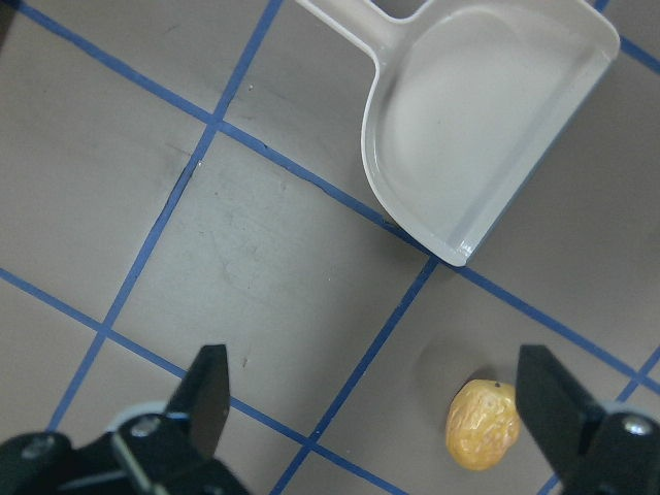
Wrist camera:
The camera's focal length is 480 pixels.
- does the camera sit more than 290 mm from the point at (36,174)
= yes
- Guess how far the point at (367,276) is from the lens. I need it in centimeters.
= 45
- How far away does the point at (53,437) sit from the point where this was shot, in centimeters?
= 10
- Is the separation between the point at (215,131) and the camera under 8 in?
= no
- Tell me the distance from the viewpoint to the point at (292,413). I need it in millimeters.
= 468
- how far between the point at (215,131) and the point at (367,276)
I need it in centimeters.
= 19
